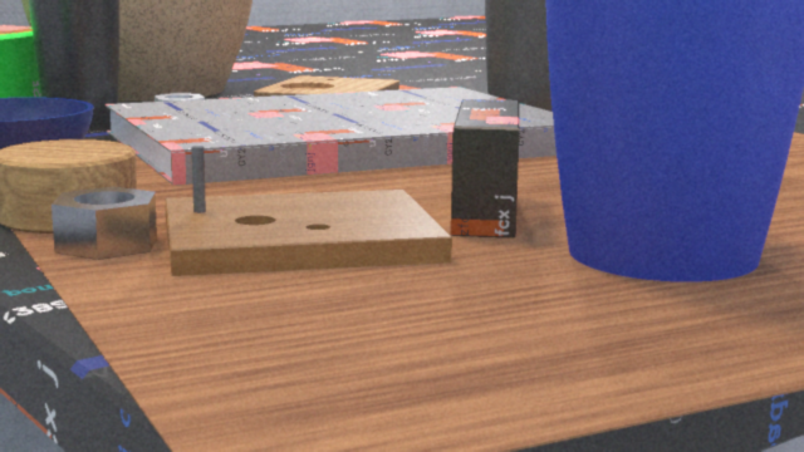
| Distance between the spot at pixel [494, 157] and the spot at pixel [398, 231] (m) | 0.048 m |
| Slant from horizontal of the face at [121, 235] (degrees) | 90 deg |
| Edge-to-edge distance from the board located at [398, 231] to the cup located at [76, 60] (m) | 0.233 m |
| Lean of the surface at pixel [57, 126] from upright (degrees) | 13 deg |
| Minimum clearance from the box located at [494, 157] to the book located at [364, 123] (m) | 0.062 m |
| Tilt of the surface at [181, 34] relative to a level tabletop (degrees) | 73 deg |
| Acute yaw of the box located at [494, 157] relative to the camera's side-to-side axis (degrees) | 85 deg |
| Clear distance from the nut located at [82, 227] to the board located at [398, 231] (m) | 0.004 m |
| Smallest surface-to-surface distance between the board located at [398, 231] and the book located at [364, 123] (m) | 0.064 m |
